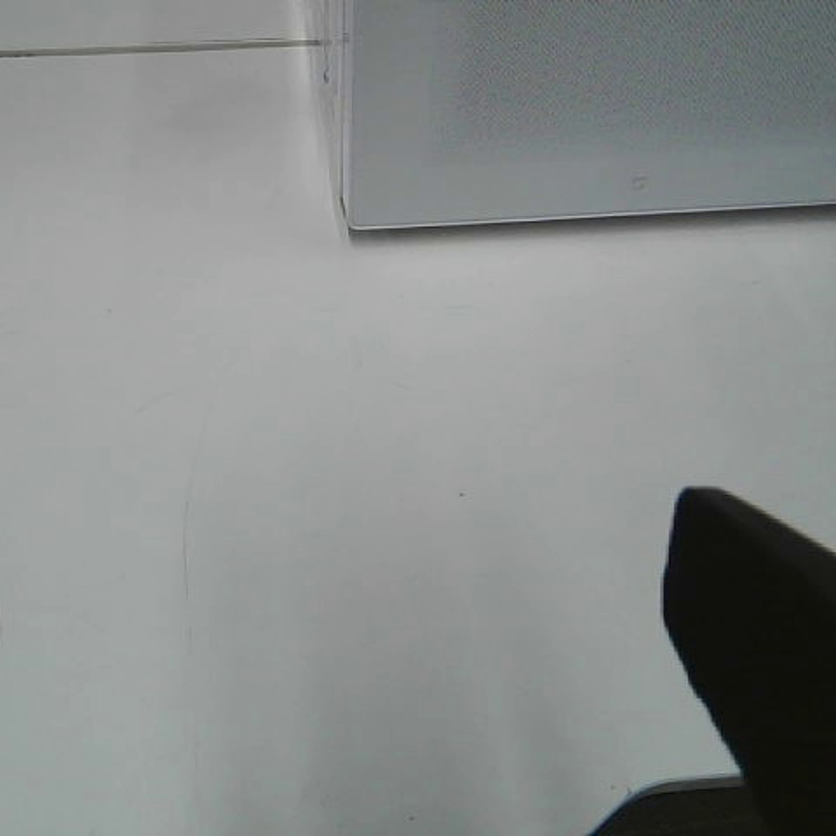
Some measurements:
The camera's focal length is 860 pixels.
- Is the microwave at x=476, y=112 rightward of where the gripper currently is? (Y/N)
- Y
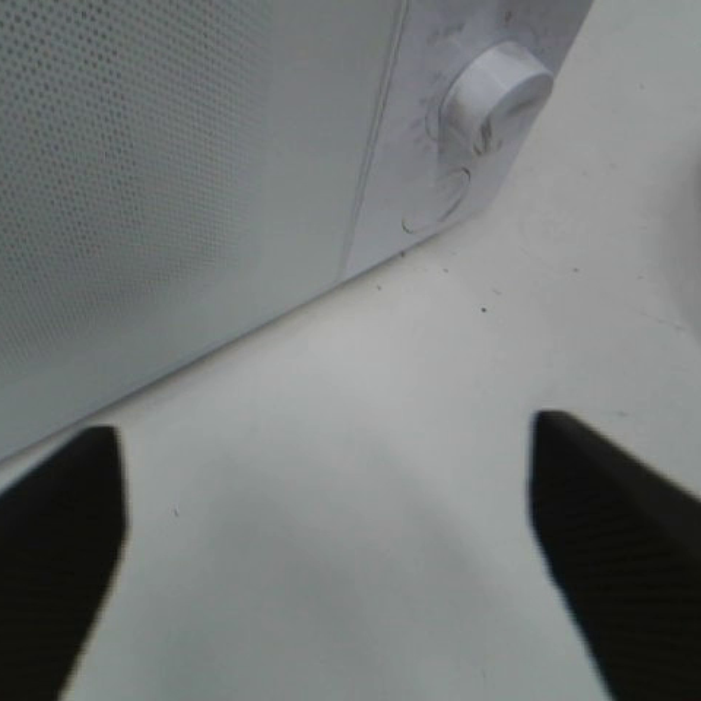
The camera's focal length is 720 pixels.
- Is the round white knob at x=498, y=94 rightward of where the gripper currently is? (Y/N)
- Y
